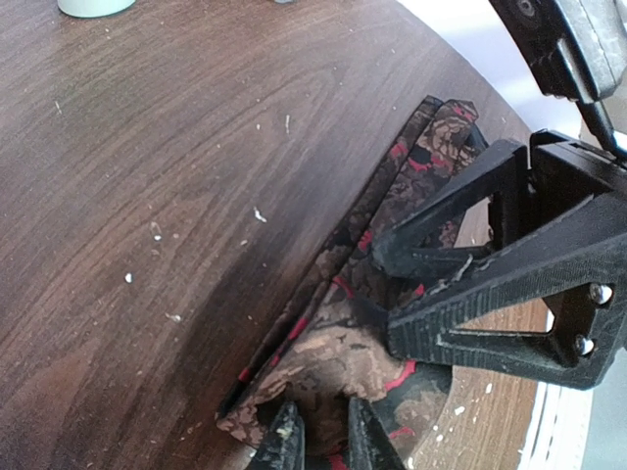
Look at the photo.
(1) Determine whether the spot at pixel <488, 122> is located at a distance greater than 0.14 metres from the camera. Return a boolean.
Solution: True
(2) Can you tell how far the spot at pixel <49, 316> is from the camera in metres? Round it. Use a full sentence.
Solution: Along the camera's viewing axis, the spot at pixel <49, 316> is 0.10 metres out.
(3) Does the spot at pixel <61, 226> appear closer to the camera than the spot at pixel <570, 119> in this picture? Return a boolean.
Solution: True
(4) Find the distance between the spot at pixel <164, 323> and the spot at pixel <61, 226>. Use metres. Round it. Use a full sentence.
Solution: Between the spot at pixel <164, 323> and the spot at pixel <61, 226>, the distance is 0.06 metres.
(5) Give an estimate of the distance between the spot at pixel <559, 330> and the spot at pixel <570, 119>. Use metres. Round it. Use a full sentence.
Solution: The spot at pixel <570, 119> lies at a distance from the spot at pixel <559, 330> of about 0.45 metres.
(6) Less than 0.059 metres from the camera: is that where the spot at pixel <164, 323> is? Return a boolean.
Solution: False
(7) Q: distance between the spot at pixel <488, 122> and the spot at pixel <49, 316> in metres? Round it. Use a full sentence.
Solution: The distance of the spot at pixel <488, 122> from the spot at pixel <49, 316> is about 0.40 metres.
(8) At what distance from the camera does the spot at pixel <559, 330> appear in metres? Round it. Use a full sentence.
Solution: Looking through the camera, the spot at pixel <559, 330> is about 0.09 metres away.
